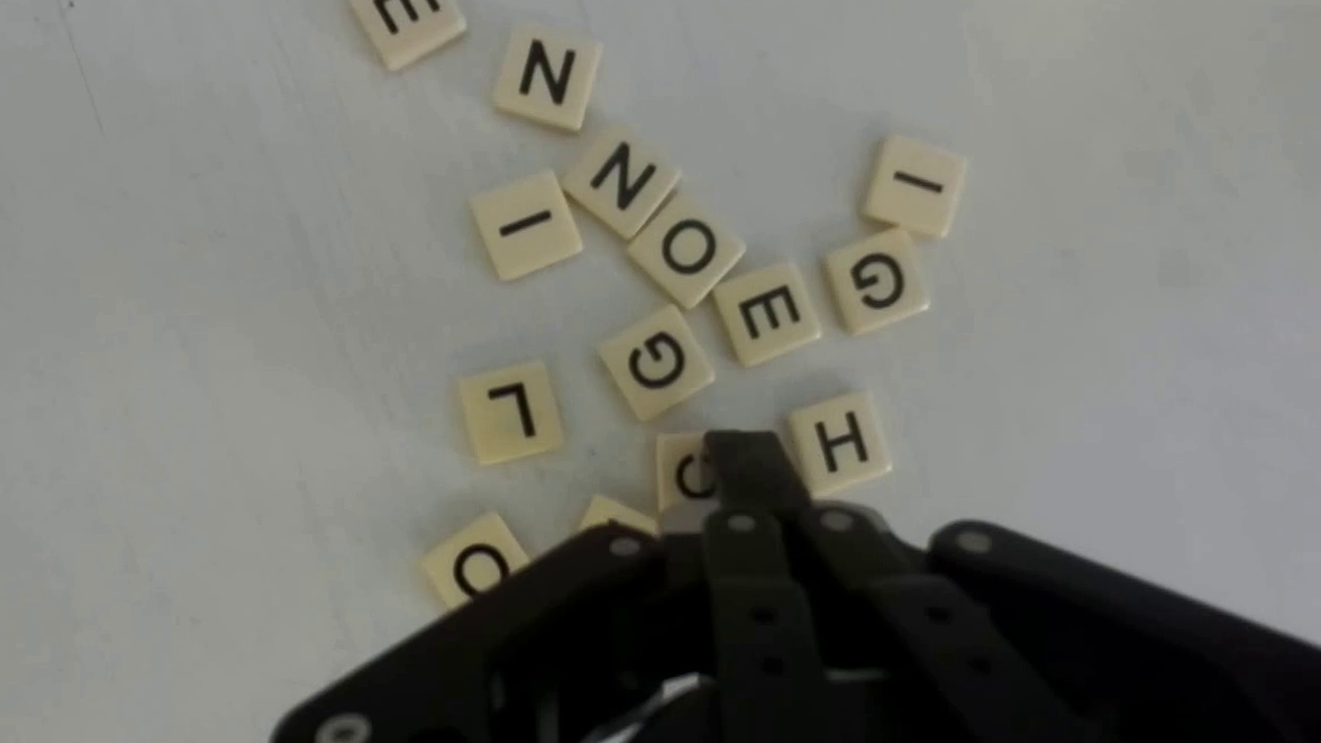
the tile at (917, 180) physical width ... 2 centimetres
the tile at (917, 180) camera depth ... 18 centimetres
